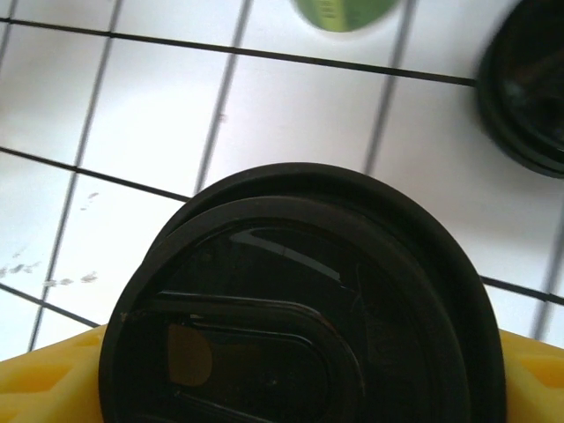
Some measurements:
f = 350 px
Query: So is the point at [60, 296] further from the camera than 20 centimeters, would you say?
Result: yes
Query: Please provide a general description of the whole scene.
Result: A large round black lid fills the lower part of the view, with yellow gripper fingers on either side of it. Beneath it is a white tiled surface with dark lines and a few smudges at the left. Another round black object is partly visible at the right, and part of a green object appears at the top.
Query: I need to know which is nearer the camera, the point at [419, 231] or the point at [464, 202].
Result: the point at [419, 231]
Query: Estimate how far the point at [436, 240] lies from the takeout coffee at pixel [304, 317] in the physical scene. [cm] Round it.
Result: 3 centimeters
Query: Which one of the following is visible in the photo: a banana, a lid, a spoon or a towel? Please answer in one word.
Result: Lid
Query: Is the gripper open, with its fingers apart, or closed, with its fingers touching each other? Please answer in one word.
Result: Open
Query: Find the depth of the takeout coffee at pixel [304, 317]. [cm] Round it.
Result: 7 centimeters
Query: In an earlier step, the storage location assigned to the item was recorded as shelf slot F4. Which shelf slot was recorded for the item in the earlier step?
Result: The recorded shelf slot was F4.
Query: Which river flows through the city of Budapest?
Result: The Danube flows through Budapest.
